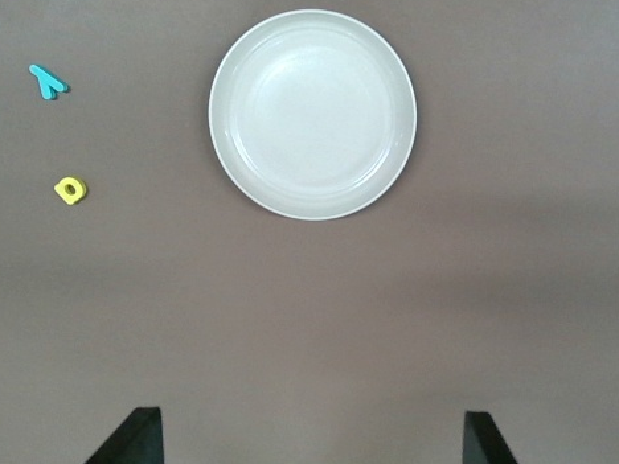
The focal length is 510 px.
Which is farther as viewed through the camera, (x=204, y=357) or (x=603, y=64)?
(x=204, y=357)

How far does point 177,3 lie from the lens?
0.491 metres

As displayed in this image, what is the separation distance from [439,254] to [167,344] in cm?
32.5

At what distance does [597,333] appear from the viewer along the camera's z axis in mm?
571

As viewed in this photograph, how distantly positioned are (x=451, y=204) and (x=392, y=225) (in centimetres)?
6.7

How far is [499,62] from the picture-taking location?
1.613 ft

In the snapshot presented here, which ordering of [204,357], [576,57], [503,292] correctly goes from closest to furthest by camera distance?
1. [576,57]
2. [503,292]
3. [204,357]

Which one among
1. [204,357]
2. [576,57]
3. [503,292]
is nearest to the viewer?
[576,57]

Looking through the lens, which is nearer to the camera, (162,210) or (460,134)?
(460,134)

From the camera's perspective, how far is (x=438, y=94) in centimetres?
50.3

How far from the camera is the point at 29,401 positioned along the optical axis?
62.9 centimetres

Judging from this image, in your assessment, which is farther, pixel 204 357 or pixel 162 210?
pixel 204 357

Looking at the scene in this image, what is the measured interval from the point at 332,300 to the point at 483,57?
29.9 centimetres

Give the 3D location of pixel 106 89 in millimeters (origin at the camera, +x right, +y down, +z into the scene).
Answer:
(-198, -140, 517)

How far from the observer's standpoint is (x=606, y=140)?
0.508m

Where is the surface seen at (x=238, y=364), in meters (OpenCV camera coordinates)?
(-0.081, 0.154, 0.602)

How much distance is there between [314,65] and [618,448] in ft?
1.959

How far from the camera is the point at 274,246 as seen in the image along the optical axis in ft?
1.829

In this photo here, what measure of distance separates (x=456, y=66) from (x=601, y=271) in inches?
11.09

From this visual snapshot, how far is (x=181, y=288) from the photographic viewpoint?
0.577 metres

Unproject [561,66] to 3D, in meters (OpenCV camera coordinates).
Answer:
(0.251, -0.165, 0.490)

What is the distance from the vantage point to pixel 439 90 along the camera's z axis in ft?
1.648

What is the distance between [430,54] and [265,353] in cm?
37.2
